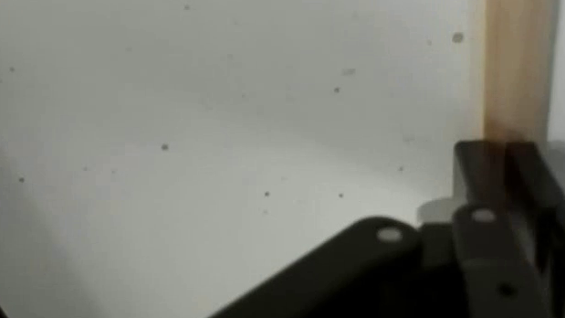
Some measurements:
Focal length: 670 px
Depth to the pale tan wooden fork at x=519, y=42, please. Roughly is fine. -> Along the camera's viewing axis, the pale tan wooden fork at x=519, y=42 is 15 centimetres out.
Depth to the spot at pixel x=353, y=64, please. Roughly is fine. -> Along the camera's viewing axis, the spot at pixel x=353, y=64 is 16 centimetres out.
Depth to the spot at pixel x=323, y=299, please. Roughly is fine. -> Along the camera's viewing axis, the spot at pixel x=323, y=299 is 10 centimetres out.
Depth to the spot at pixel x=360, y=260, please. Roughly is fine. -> Along the camera's viewing axis, the spot at pixel x=360, y=260 is 11 centimetres out.
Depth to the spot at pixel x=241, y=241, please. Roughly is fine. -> Along the camera's viewing axis, the spot at pixel x=241, y=241 is 18 centimetres out.
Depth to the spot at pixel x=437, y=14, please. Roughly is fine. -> Along the camera's viewing axis, the spot at pixel x=437, y=14 is 15 centimetres out.
